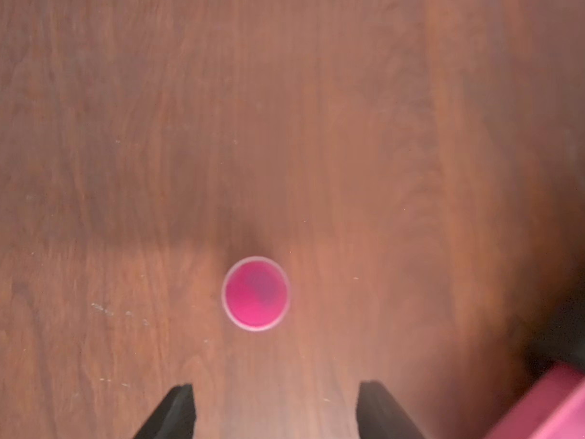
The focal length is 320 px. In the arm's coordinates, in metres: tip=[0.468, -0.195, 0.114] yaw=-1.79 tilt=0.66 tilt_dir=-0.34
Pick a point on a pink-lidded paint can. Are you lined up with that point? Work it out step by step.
Pink-lidded paint can: pixel (256, 294)
Where the gripper would land if lowered straight down: (265, 330)
Error right in the picture ≈ -0.007 m
Error up in the picture ≈ 0.021 m
Picture right, in the arm's axes = (cos(yaw), sin(yaw)) = (cos(-1.79), sin(-1.79)) = (-0.217, -0.976)
Picture up, in the arm's axes = (-sin(yaw), cos(yaw)) = (0.976, -0.217)
Move = error right · picture right + error up · picture up = -0.007 · (-0.217, -0.976) + 0.021 · (0.976, -0.217) = (0.022, 0.002) m
Target = tip + move = (0.468, -0.195) + (0.022, 0.002) = (0.490, -0.193) m
Distance to move = √(0.022² + 0.002²) = 0.022 m
Lined up (within 0.02 m)? 0.022 ≥ 0.02, so no
